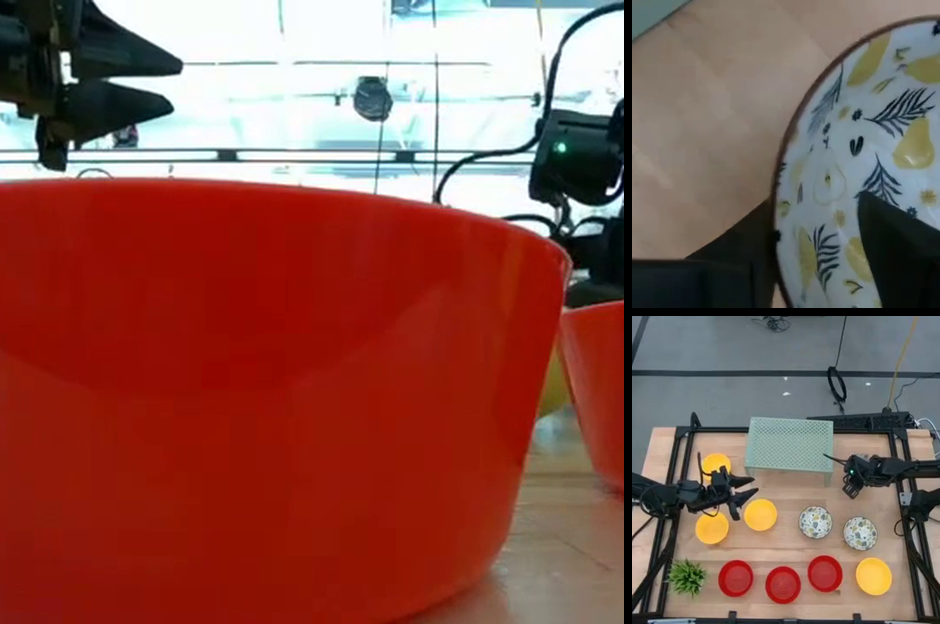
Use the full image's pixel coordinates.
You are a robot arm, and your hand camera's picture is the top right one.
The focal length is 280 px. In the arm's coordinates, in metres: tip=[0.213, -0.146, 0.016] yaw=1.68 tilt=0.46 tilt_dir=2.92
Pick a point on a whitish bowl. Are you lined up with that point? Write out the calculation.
Whitish bowl: at (927, 128)
Going straight down, the gripper lands at: (818, 202)
Gap right in the picture ≈ 0.052 m
Gap up in the picture ≈ 0.032 m
Picture right, in the arm's axes = (cos(yaw), sin(yaw)) = (cos(1.68), sin(1.68)) = (-0.109, 0.994)
Picture up, in the arm's axes = (-sin(yaw), cos(yaw)) = (-0.994, -0.109)
Move = gap right × picture right + gap up × picture up = 0.052 × (-0.109, 0.994) + 0.032 × (-0.994, -0.109) = (-0.037, 0.048) m
New position = tip + move = (0.213, -0.146) + (-0.037, 0.048) = (0.176, -0.098) m
Length of the move = √((-0.037)² + 0.048²) = 0.061 m
Lined up (within 0.02 m)? 0.061 ≥ 0.02, so no
